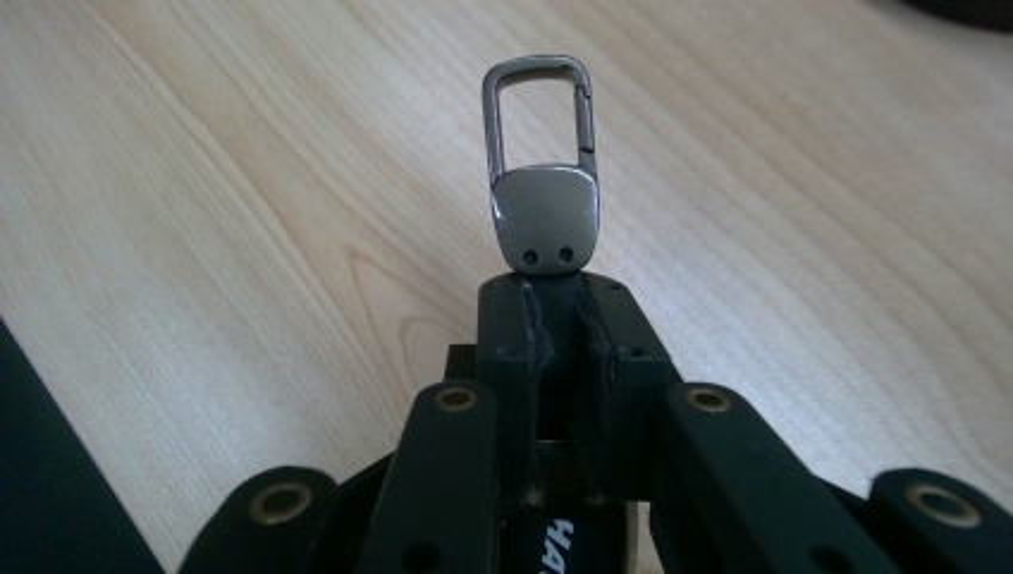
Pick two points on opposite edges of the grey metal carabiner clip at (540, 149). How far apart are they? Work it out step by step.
Physical size ≈ 3.5 cm
Endpoints: (533, 56), (551, 272)
Size in the image = √((551 - 533)² + (272 - 56)²) = 217 px
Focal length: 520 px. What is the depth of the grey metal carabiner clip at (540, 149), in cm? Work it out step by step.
Distance from the camera = focal length × physical size / size in the image = 520 × 3.5 / 217 = 8.4 cm
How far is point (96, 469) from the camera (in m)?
0.156
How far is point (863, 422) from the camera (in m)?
0.150
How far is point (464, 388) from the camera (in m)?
0.075
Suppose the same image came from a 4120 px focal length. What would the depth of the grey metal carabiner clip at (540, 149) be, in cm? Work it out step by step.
Distance from the camera = focal length × physical size / size in the image = 4120 × 3.5 / 217 = 66.5 cm
